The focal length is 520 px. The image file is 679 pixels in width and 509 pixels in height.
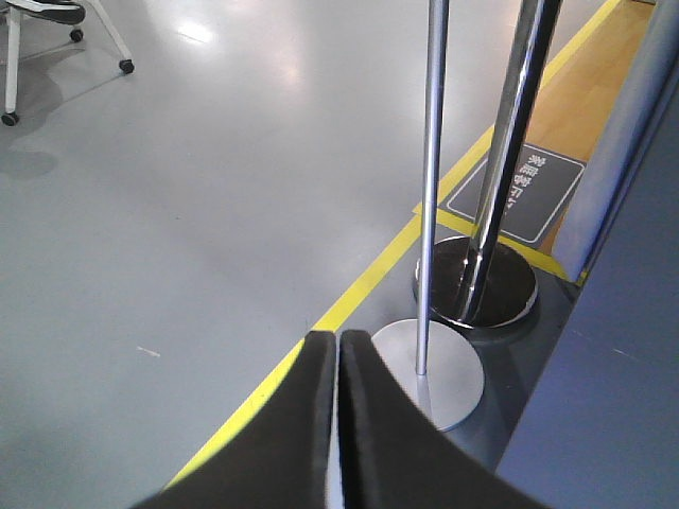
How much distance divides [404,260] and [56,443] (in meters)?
0.870

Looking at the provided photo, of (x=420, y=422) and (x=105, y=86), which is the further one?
(x=105, y=86)

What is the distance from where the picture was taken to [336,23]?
236.3cm

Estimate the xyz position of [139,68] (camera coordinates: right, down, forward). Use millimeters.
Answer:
(-864, -721, 2238)

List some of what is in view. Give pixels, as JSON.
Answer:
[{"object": "office chair", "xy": [68, 16]}]

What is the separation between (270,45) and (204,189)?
967 millimetres

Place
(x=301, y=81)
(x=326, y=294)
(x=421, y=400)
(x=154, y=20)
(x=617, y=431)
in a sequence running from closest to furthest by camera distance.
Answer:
(x=617, y=431) → (x=421, y=400) → (x=326, y=294) → (x=301, y=81) → (x=154, y=20)

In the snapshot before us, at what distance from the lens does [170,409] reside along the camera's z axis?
43.49 inches

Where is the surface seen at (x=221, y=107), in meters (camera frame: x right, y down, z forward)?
(-0.452, -0.485, 1.953)

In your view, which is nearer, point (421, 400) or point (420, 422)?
point (420, 422)

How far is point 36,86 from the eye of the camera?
220.4 centimetres

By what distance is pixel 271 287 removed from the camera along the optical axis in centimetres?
131.7

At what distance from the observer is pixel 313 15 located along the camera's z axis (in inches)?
96.60

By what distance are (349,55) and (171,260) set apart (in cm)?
119.2

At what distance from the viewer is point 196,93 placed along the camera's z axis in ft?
6.693

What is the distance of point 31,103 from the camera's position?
2104 millimetres

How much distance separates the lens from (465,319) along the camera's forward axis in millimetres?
1232

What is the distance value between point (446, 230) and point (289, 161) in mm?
565
